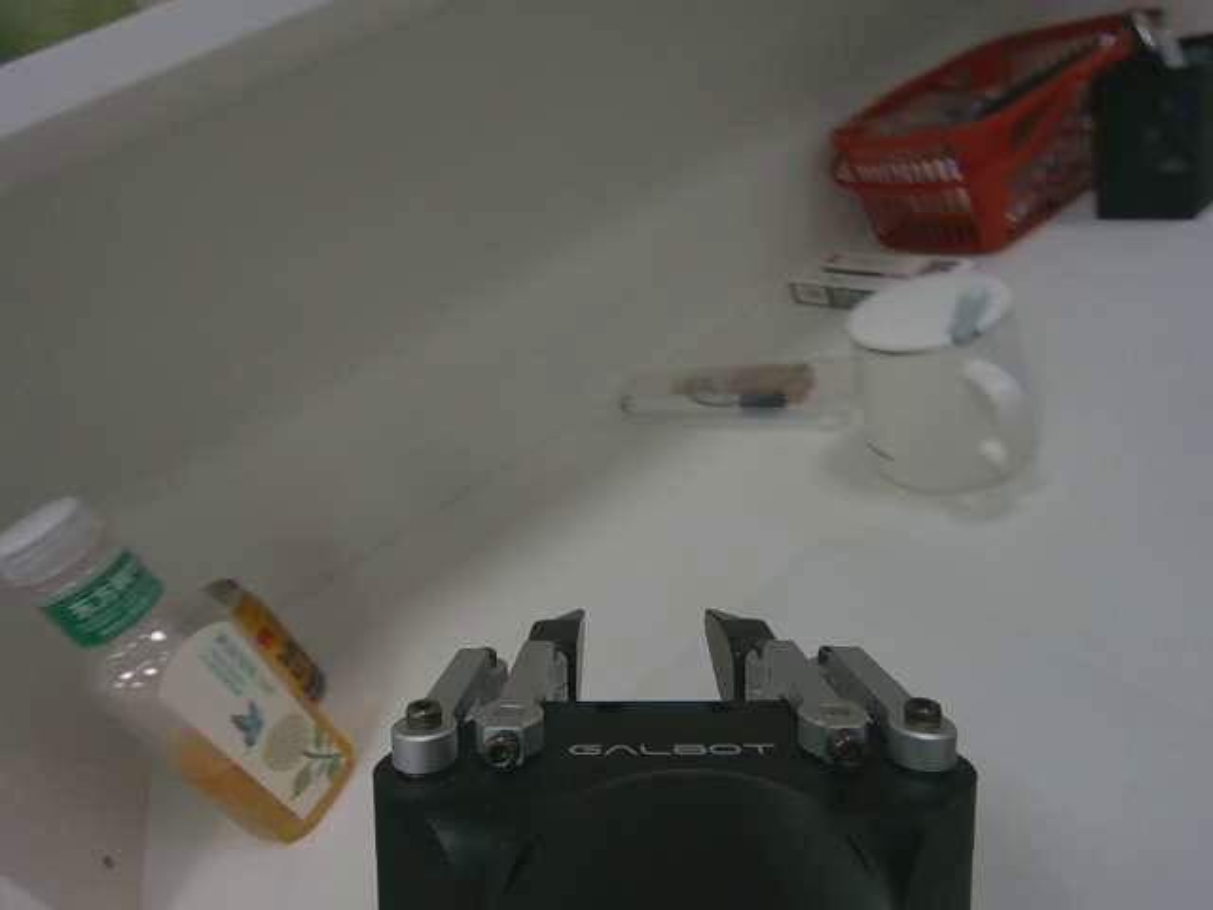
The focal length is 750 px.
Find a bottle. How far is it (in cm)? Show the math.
Position in the image: (182, 673)
Endpoints: (21, 522), (329, 806)
Apparent span = √((329 − 21)² + (806 − 522)²) = 419 px
Physical span ≈ 20.7 cm
Depth = focal length × physical span / apparent span = 750 × 20.7 / 419 = 37.1 cm
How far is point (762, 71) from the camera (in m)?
0.654
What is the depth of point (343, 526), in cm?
59.7
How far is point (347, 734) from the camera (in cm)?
44.6
